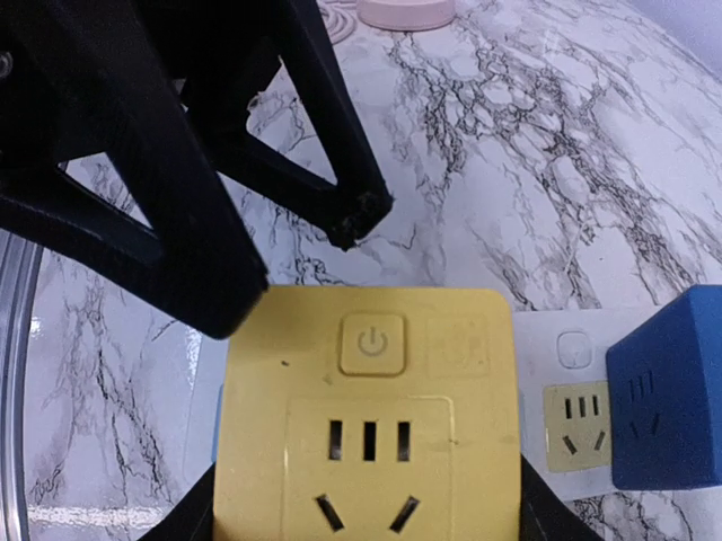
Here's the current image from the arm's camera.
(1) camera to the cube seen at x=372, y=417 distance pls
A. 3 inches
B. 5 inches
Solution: A
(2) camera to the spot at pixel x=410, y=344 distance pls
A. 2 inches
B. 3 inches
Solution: B
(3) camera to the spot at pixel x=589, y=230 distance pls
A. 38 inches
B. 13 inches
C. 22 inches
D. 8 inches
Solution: D
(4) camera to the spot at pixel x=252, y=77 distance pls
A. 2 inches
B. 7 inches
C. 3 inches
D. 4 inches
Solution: D
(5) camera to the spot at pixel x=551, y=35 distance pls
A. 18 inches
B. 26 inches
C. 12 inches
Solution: C
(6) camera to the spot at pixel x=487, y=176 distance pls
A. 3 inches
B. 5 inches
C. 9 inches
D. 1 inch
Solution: C
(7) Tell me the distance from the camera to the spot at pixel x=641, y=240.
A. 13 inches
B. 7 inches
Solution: B
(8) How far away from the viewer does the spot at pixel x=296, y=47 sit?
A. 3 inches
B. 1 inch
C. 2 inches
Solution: A
